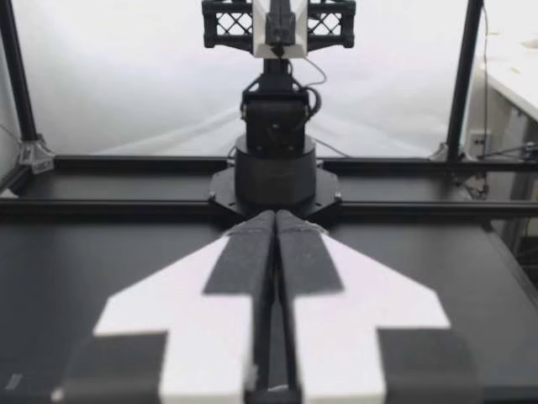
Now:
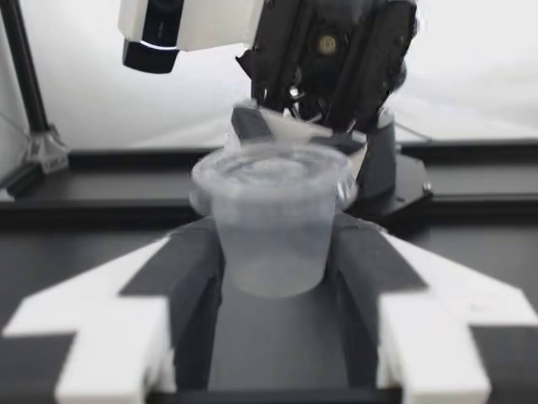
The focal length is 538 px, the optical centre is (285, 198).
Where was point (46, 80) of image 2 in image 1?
[34, 96]
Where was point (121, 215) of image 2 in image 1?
[109, 211]
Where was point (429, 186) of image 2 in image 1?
[339, 194]
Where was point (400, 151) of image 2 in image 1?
[322, 166]
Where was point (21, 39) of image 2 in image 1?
[19, 64]
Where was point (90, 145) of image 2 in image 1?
[68, 150]
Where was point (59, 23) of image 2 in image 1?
[47, 50]
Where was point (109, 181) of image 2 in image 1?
[92, 183]
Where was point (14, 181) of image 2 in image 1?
[13, 181]
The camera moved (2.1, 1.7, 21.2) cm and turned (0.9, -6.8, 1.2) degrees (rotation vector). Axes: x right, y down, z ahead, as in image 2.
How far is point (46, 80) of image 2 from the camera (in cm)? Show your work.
Match in image 1: (34, 96)
Lens distortion: small
Corrected for the turn = (34, 96) rotated by (-0.9, 6.8, -1.2) degrees = (107, 114)
Disparity in x = 107 - 46 = 61 px
Pixels from centre = 107 - 285 = -178 px
Depth = (focal length * move right - pixels from centre * move ahead) / disparity = (538 * 2.1 - (-178) * 21.2) / 61 = (1129.8 - (-3773.6)) / 61 = 4903.4 / 61 = 80.4 cm
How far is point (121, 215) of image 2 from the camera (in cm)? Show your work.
Match in image 1: (109, 211)
Lens distortion: small
Corrected for the turn = (109, 211) rotated by (-0.9, 6.8, -1.2) degrees = (178, 222)
Disparity in x = 178 - 121 = 57 px
Pixels from centre = 178 - 285 = -107 px
Depth = (focal length * move right - pixels from centre * move ahead) / disparity = (538 * 2.1 - (-107) * 21.2) / 57 = (1129.8 - (-2268.4)) / 57 = 3398.2 / 57 = 59.6 cm
